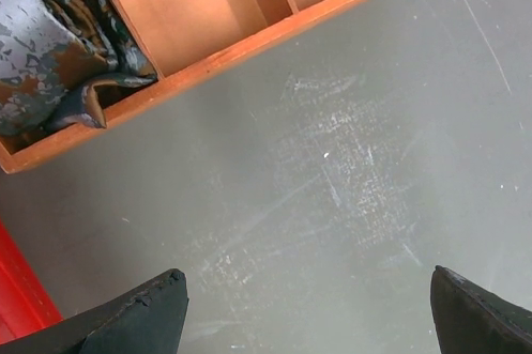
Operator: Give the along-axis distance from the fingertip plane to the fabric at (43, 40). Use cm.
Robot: Approx. 8 cm.
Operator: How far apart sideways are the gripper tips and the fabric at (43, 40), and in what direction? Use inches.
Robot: Left by 4 in.
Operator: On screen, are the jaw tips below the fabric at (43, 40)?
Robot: Yes.
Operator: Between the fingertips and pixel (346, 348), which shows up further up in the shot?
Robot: The fingertips.
